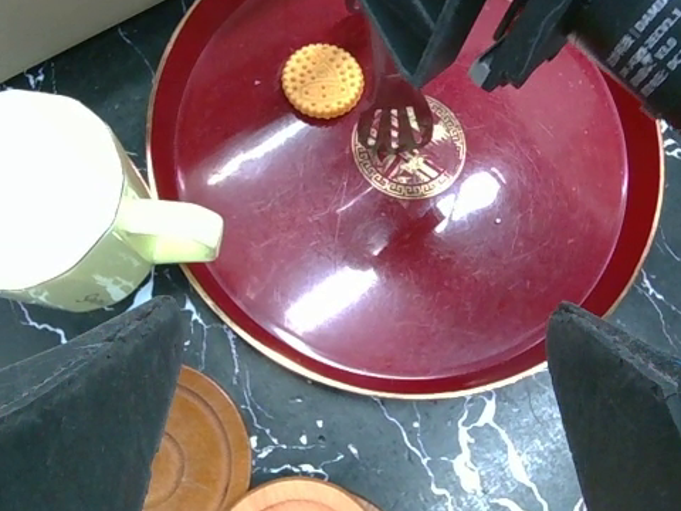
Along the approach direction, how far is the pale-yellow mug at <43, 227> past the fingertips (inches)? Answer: In the pointing direction, the distance still to close between the jaws and the pale-yellow mug at <43, 227> is 2.8 inches.
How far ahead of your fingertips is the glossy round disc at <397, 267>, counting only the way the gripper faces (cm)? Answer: In the gripper's forward direction, the gap from the tips to the glossy round disc at <397, 267> measures 13.3 centimetres.
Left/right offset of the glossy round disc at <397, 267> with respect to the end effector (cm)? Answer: I need to move sideways to line up with the glossy round disc at <397, 267>, and the move is 1.7 centimetres right.
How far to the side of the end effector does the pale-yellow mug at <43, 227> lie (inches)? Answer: Measured left/right from the fingertips, the pale-yellow mug at <43, 227> sits 4.9 inches left.
